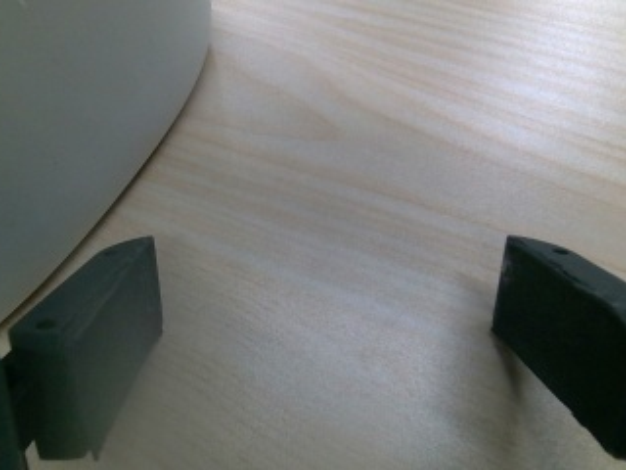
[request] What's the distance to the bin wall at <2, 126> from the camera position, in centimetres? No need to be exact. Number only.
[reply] 10
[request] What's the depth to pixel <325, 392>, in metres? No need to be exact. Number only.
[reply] 0.12
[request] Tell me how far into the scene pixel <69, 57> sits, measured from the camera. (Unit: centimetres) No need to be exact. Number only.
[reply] 11
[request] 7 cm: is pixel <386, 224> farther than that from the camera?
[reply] yes
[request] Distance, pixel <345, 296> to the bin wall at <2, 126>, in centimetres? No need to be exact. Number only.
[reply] 10
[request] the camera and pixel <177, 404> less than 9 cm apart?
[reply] no
